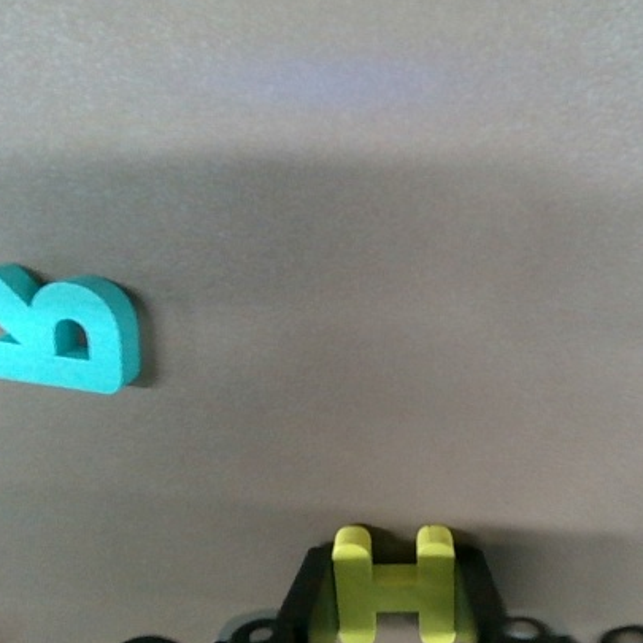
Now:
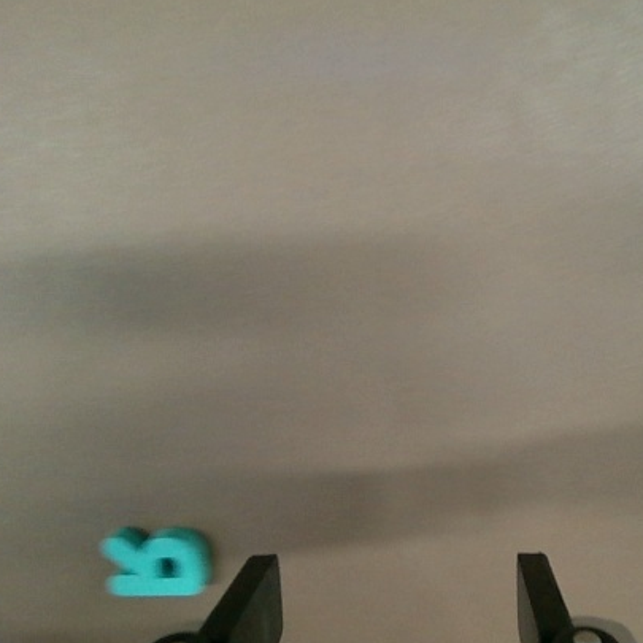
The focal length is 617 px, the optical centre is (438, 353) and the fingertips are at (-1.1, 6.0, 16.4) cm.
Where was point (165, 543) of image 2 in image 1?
[71, 298]
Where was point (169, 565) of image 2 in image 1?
[73, 336]
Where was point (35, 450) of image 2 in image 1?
out of view
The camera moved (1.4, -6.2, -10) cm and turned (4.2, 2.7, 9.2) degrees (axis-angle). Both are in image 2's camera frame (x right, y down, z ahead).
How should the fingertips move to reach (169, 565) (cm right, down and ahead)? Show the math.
Match in image 1: (73, 336)
Lens distortion: small
Corrected for the turn = (73, 336) rotated by (-4.2, -2.7, -9.2) degrees = (37, 444)
Disparity in x = 37 − 169 = -132 px
Pixels from centre = 37 − 438 = -401 px
Depth = (focal length × move right − pixels from centre × move ahead) / disparity = (617 × 1.4 − (-401) × (-10)) / (-132) = (863.8 − 4010) / (-132) = -3146.2 / (-132) = 23.8 cm
Right of the camera ≈ -10.6 cm
Down from the camera ≈ 8.3 cm
Offset = (right, down, depth) − fingertips = (-10.6, 8.3, 23.8) − (-1.1, 6.0, 16.4) = (-9.5, 2.3, 7.4) cm
Between the fingers? no
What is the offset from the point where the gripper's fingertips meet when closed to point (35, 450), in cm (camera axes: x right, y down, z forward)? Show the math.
Match in image 1: out of view, so can't triangulate
Estimated depth ≈ 22.7 cm
Right of the camera ≈ -15.0 cm
Down from the camera ≈ 3.6 cm
Offset = (right, down, depth) − fingertips = (-15.0, 3.6, 22.7) − (-1.1, 6.0, 16.4) = (-13.9, -2.4, 6.3) cm
Between the fingers? no
